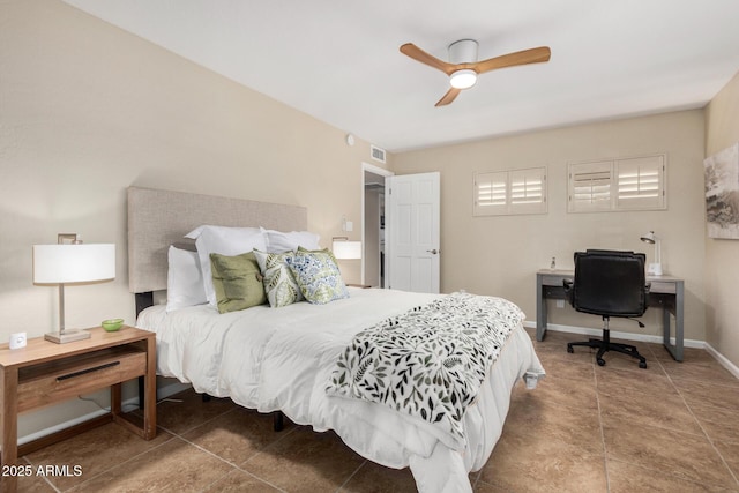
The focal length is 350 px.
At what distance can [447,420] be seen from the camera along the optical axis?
1209 millimetres

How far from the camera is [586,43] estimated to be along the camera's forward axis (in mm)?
2430

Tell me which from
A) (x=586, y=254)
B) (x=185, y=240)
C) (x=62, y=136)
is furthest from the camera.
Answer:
(x=586, y=254)

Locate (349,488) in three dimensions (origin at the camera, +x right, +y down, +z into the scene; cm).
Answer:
(-9, 111, 160)

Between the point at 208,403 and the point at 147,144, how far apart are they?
185cm

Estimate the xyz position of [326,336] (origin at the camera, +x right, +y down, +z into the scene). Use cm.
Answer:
(-21, 44, 170)

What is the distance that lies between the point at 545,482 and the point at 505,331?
71cm

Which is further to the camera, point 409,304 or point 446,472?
point 409,304

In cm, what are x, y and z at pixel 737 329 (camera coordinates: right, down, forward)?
(313, 71, 298)

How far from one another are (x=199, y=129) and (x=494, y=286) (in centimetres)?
390

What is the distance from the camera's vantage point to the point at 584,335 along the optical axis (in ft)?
13.8

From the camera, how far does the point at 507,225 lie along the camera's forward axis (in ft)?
15.3

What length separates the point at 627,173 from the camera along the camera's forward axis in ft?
13.1

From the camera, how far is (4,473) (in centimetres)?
146

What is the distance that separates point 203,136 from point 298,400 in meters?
2.20

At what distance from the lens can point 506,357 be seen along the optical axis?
198cm

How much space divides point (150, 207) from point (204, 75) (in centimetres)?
119

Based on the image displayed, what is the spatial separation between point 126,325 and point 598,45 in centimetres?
375

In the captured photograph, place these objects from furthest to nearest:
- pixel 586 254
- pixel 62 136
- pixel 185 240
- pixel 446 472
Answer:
pixel 586 254
pixel 185 240
pixel 62 136
pixel 446 472

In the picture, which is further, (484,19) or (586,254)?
(586,254)

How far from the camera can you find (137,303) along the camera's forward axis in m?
2.37

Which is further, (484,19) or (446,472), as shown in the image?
(484,19)

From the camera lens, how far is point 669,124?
3.80m
